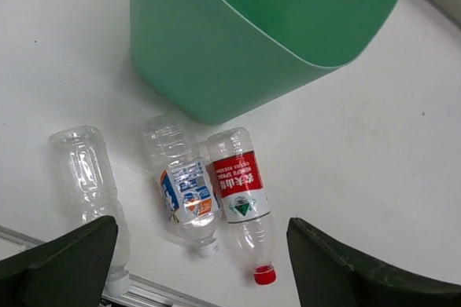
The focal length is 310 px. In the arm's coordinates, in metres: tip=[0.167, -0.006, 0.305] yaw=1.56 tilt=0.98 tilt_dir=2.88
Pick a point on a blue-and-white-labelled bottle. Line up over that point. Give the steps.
Blue-and-white-labelled bottle: at (189, 203)
Where the gripper would land: (134, 211)
Offset right in the image ≈ 0.060 m
Offset up in the image ≈ 0.011 m
Image right, in the arm's axes = (cos(yaw), sin(yaw)) = (cos(1.56), sin(1.56)) = (0.011, 1.000)
Image up, in the arm's axes = (-sin(yaw), cos(yaw)) = (-1.000, 0.011)
Move = offset right × image right + offset up × image up = 0.060 × (0.011, 1.000) + 0.011 × (-1.000, 0.011) = (-0.010, 0.060) m
Target = tip + move = (0.167, -0.006) + (-0.010, 0.060) = (0.157, 0.054) m
Distance to move = √((-0.010)² + 0.060²) = 0.061 m
Lined up before the move (within 0.02 m)? 0.061 ≥ 0.02, so no
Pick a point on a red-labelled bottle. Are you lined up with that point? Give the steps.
Red-labelled bottle: at (239, 186)
Where the gripper would land: (134, 211)
Offset right in the image ≈ 0.125 m
Offset up in the image ≈ 0.034 m
Image right, in the arm's axes = (cos(yaw), sin(yaw)) = (cos(1.56), sin(1.56)) = (0.011, 1.000)
Image up, in the arm's axes = (-sin(yaw), cos(yaw)) = (-1.000, 0.011)
Move = offset right × image right + offset up × image up = 0.125 × (0.011, 1.000) + 0.034 × (-1.000, 0.011) = (-0.033, 0.125) m
Target = tip + move = (0.167, -0.006) + (-0.033, 0.125) = (0.134, 0.119) m
Distance to move = √((-0.033)² + 0.125²) = 0.129 m
Lined up (within 0.02 m)? 0.129 ≥ 0.02, so no
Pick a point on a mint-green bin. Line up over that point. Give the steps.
Mint-green bin: at (201, 60)
Where the gripper would land: (134, 211)
Offset right in the image ≈ 0.039 m
Offset up in the image ≈ 0.142 m
Image right, in the arm's axes = (cos(yaw), sin(yaw)) = (cos(1.56), sin(1.56)) = (0.011, 1.000)
Image up, in the arm's axes = (-sin(yaw), cos(yaw)) = (-1.000, 0.011)
Move = offset right × image right + offset up × image up = 0.039 × (0.011, 1.000) + 0.142 × (-1.000, 0.011) = (-0.142, 0.041) m
Target = tip + move = (0.167, -0.006) + (-0.142, 0.041) = (0.025, 0.035) m
Distance to move = √((-0.142)² + 0.041²) = 0.148 m
Lined up before the move (within 0.02 m)? 0.148 ≥ 0.02, so no
